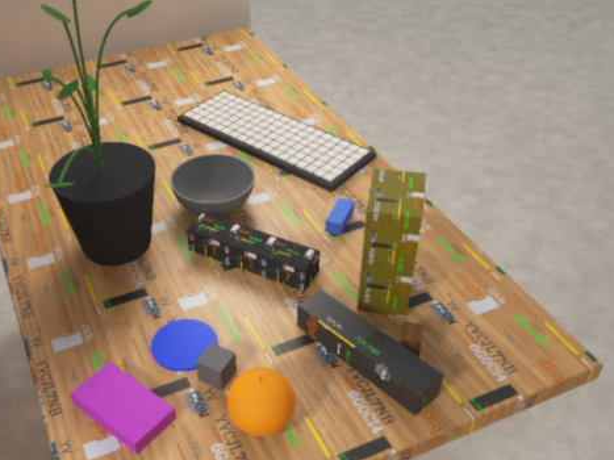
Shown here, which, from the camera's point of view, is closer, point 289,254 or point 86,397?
point 86,397

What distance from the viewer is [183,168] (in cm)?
114.6

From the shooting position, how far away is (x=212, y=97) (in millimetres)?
1382

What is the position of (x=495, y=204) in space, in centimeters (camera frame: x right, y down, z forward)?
(60.1, -8.2, 236.8)

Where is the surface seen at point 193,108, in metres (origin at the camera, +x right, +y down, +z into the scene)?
(-0.214, -0.230, 1.350)

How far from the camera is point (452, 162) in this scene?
8.367 feet

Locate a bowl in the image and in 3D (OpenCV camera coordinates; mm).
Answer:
[213,184], at (-153, -75, 1174)

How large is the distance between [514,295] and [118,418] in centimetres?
55.2

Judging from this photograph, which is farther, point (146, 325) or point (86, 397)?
point (146, 325)

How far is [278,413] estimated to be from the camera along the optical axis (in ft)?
2.550

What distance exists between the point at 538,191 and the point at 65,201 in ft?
6.020

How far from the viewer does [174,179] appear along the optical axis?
1.123m

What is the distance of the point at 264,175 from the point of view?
3.985ft

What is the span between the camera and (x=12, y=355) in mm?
1823

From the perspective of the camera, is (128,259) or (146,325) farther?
(128,259)

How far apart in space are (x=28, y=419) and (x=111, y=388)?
3.218ft

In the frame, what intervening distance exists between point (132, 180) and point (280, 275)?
0.796 ft

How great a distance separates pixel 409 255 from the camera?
0.899m

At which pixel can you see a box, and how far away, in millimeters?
[254, 251], 1000 millimeters
